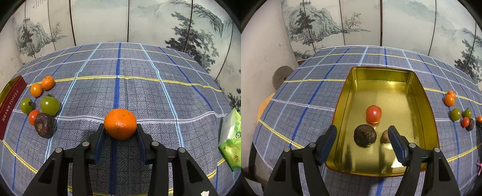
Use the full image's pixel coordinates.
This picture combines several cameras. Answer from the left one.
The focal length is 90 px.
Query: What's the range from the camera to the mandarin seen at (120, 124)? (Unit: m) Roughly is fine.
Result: 0.10 metres
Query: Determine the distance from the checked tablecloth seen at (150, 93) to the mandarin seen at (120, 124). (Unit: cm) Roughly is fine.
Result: 10 centimetres
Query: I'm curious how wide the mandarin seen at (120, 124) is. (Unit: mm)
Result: 39 millimetres
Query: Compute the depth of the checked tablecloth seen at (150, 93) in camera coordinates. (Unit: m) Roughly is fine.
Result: 0.17 metres
